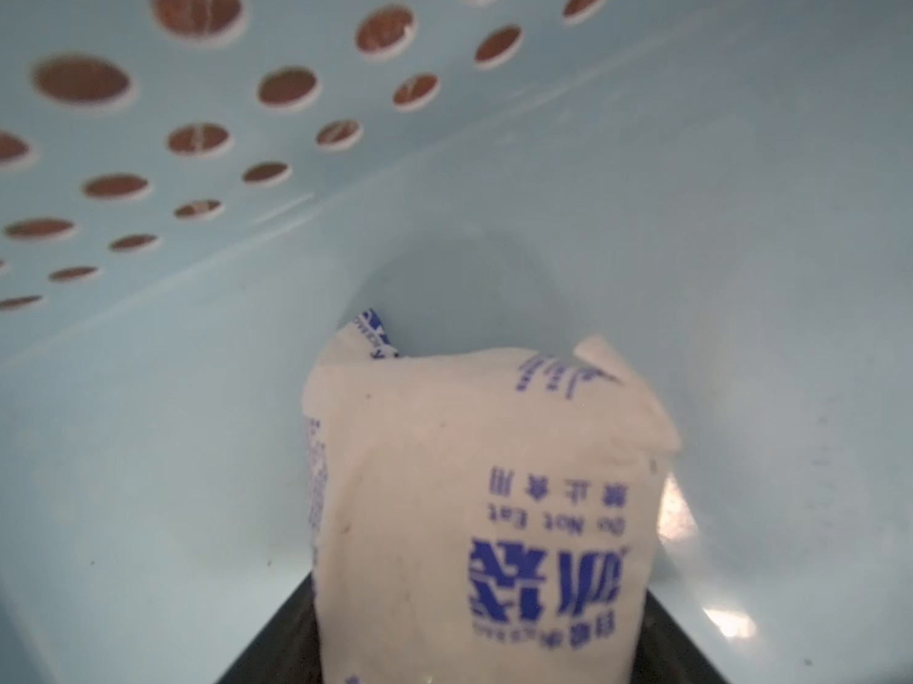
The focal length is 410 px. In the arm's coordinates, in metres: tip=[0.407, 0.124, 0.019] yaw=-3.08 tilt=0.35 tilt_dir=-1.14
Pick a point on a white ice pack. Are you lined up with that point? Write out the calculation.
White ice pack: at (484, 523)
Spot straight below the gripper: (475, 557)
Error right in the picture ≈ 0.006 m
Error up in the picture ≈ 0.029 m
Picture right, in the arm's axes = (cos(yaw), sin(yaw)) = (cos(-3.08), sin(-3.08)) = (-0.998, -0.062)
Picture up, in the arm's axes = (-sin(yaw), cos(yaw)) = (0.062, -0.998)
Move = error right · picture right + error up · picture up = 0.006 · (-0.998, -0.062) + 0.029 · (0.062, -0.998) = (-0.004, -0.029) m
Goal = tip + move = (0.407, 0.124) + (-0.004, -0.029) = (0.403, 0.095) m
Length of the move = √((-0.004)² + (-0.029)²) = 0.029 m
Lined up (within 0.02 m)? 0.029 ≥ 0.02, so no
